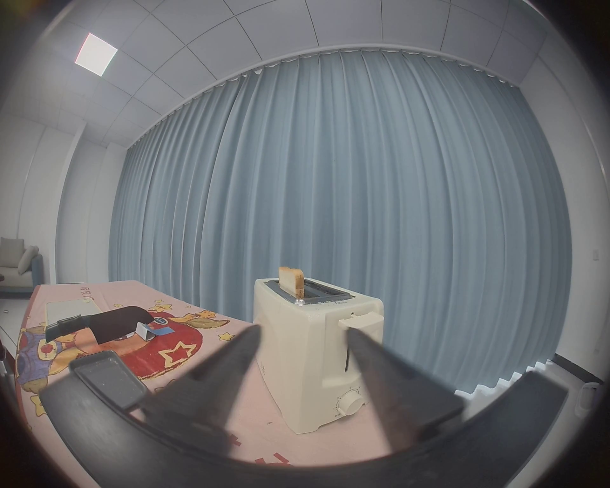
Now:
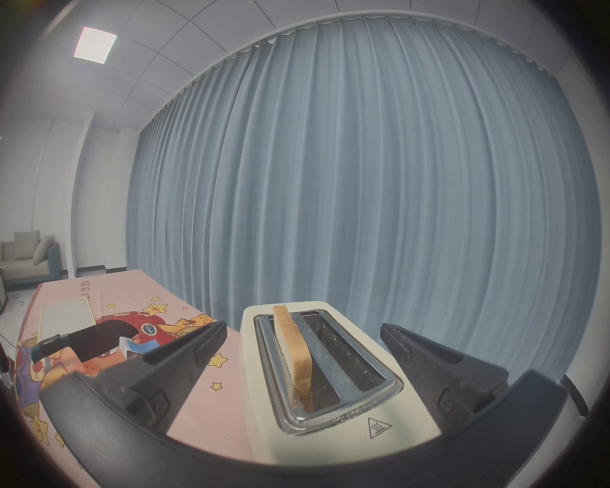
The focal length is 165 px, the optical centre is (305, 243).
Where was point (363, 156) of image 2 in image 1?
[336, 178]
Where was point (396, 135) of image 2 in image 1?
[363, 160]
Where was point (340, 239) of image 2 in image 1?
[320, 247]
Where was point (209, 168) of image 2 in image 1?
[200, 188]
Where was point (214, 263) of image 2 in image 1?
[204, 276]
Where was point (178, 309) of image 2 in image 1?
[182, 308]
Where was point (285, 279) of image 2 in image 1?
hidden
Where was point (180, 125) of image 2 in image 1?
[171, 145]
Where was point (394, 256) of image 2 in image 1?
[366, 260]
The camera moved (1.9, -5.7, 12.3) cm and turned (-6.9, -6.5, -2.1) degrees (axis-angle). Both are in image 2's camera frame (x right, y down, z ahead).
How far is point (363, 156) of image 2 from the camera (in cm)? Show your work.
Same point in image 1: (336, 178)
Lens distortion: too large to triangulate
Estimated depth ≈ 68.5 cm
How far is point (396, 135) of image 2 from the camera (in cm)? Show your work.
Same point in image 1: (363, 160)
Lens distortion: too large to triangulate
Estimated depth ≈ 61.2 cm
